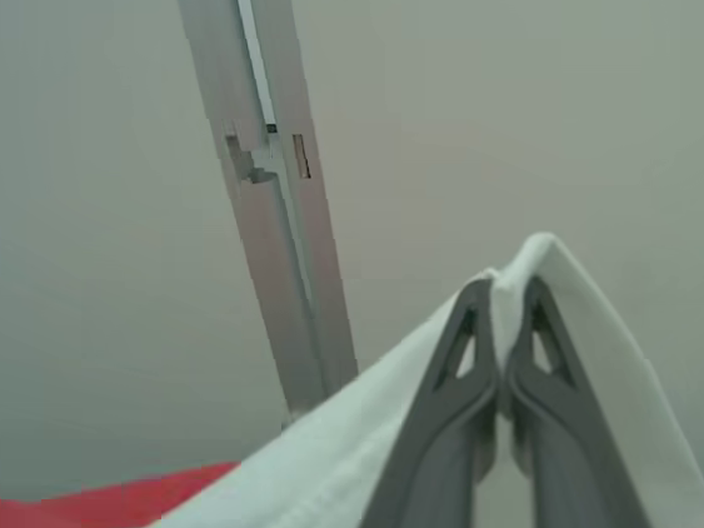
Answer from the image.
Estimate the distance between the camera and point (439, 60). Reply in plain English. Answer: The camera is 0.435 meters from point (439, 60).
Determine whether point (81, 382) or point (355, 118) is closer to the camera. Reply in plain English. Answer: Point (355, 118) is the nearer one.
For this image, is the camera closer to point (55, 269) or not, when compared with point (512, 137)? (yes/no) Answer: no
what depth is point (61, 182) at
Reply in plain English. Answer: Roughly 0.558 meters from the viewpoint.
From this vantage point, how far off is point (673, 147)? Reply in plain English. Answer: I'd say 0.410 meters.
Estimate the distance that separates point (355, 118) and point (61, 182). Reply in plain English. Answer: Around 0.256 meters, point to point.
